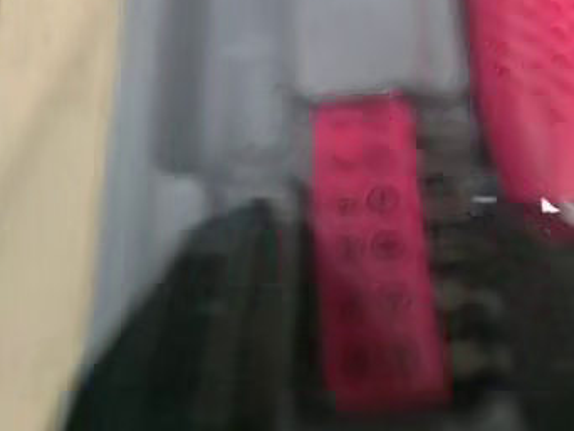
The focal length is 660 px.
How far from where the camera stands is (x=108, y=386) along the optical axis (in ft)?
0.220

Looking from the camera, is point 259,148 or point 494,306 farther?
point 259,148

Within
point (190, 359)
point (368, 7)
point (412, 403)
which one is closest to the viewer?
point (190, 359)

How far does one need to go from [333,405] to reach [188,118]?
5.9 cm

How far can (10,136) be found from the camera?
0.152m

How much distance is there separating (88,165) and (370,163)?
6.9 centimetres

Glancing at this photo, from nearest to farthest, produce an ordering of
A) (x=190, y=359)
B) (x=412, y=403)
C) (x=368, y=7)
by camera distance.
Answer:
(x=190, y=359), (x=412, y=403), (x=368, y=7)

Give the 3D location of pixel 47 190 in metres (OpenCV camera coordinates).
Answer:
(-0.051, -0.006, 0.146)

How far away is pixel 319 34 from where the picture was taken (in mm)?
111

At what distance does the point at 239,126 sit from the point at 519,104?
5.1 centimetres

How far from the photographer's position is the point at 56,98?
5.98 inches

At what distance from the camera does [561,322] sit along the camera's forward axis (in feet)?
0.225

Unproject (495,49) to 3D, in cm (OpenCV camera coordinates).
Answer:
(3.4, -2.7, 10.3)

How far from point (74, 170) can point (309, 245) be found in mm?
71

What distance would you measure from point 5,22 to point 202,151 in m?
0.075

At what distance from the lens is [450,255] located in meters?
0.091

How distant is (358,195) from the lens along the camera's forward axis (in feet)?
0.323

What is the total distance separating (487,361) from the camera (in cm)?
8.6

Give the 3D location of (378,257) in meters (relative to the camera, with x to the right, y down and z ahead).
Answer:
(0.013, 0.006, 0.093)

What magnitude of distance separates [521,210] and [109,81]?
9.5 centimetres

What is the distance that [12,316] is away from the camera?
0.141 metres

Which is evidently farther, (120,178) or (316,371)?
(120,178)

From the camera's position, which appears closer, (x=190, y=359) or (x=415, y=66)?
(x=190, y=359)
